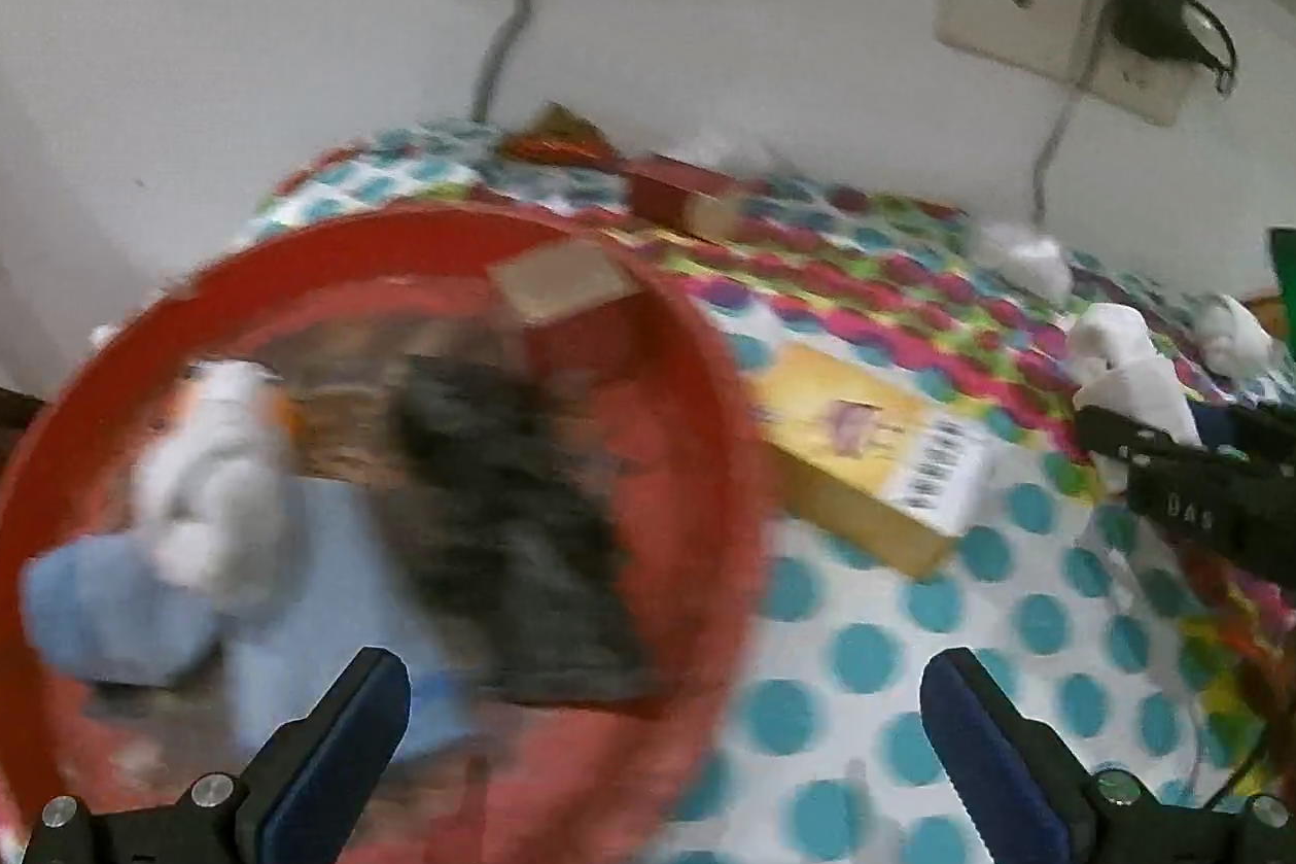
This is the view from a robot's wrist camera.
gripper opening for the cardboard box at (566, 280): 4.4 cm
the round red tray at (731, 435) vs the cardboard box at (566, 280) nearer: The round red tray
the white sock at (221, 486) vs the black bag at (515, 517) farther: The black bag
